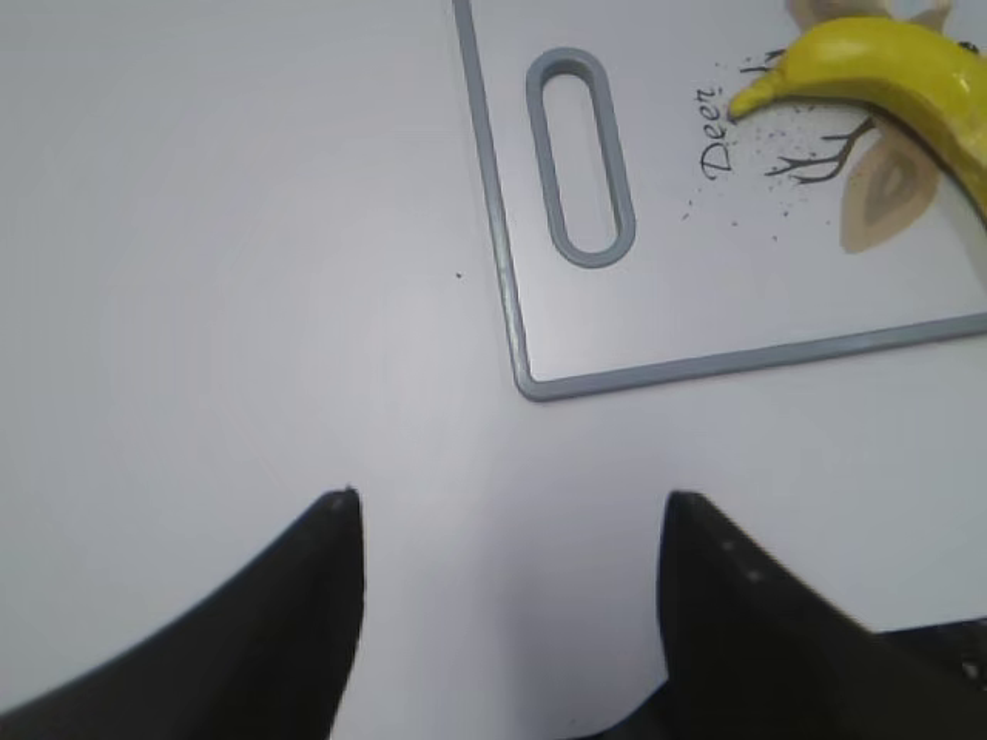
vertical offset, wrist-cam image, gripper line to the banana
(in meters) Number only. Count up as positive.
0.070
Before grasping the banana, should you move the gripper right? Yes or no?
yes
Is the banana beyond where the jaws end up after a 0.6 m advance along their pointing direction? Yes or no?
no
